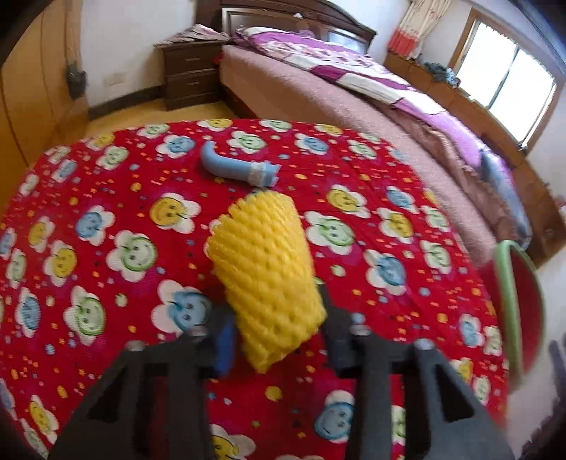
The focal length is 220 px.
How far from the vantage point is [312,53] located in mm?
1070

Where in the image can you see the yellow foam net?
[264, 272]

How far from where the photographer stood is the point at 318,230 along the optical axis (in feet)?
0.536

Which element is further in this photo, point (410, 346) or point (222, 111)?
point (222, 111)

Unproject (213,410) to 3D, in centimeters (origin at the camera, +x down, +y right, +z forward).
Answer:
(9.3, -3.6, 8.3)

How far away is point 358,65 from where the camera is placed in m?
1.232

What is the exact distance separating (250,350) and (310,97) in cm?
84.5

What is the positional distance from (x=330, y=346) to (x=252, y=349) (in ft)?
0.109

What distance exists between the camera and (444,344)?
0.400 feet

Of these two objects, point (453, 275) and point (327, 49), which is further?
point (327, 49)

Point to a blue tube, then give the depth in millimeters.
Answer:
(237, 166), 164 millimeters

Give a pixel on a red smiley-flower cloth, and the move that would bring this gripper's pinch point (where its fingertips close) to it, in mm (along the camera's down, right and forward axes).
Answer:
[106, 219], offset (-46, -136, -1)

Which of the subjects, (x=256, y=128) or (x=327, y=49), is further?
(x=327, y=49)

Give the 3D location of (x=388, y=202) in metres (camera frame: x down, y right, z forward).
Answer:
(-0.033, 0.110, 0.201)

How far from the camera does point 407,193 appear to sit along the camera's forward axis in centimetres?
21.8

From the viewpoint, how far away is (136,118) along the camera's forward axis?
1.136 m

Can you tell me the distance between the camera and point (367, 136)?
0.932 ft

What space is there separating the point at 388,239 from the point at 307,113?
0.726 meters

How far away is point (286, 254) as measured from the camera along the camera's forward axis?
9.2 centimetres

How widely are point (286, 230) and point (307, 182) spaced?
0.105 meters
